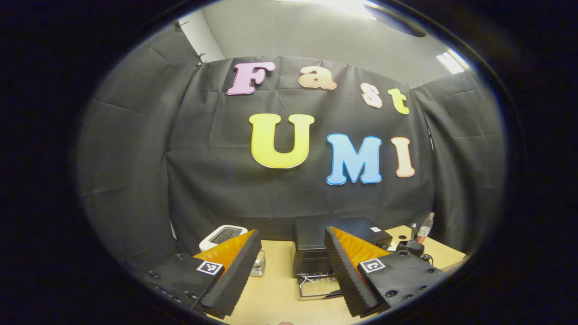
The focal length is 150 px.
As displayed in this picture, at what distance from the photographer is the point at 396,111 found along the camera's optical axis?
834mm

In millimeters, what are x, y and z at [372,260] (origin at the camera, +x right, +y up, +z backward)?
(54, -70, -62)

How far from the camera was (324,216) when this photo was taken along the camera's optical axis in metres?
0.726

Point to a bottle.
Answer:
(424, 225)

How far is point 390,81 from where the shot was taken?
2.783 feet

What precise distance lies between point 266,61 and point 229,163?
2.819 ft

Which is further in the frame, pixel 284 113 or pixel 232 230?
pixel 284 113

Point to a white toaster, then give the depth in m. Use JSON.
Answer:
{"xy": [223, 235], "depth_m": 0.445}

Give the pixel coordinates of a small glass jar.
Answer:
[258,267]

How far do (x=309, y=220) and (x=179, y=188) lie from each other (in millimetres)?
728

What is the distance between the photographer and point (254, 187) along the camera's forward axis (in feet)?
2.314

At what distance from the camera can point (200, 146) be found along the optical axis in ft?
2.217

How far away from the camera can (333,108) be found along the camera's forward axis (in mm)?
791

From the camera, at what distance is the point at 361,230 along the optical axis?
0.449 m

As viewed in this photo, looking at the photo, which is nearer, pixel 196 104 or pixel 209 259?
pixel 209 259

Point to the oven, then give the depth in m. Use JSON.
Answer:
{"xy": [316, 248], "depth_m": 0.360}

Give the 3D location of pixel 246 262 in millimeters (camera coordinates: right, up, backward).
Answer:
(-35, -88, -87)

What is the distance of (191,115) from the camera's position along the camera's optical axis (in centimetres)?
67.7

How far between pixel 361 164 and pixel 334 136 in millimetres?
243

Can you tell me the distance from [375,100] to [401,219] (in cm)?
99.3

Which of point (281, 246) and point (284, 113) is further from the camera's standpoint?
point (284, 113)
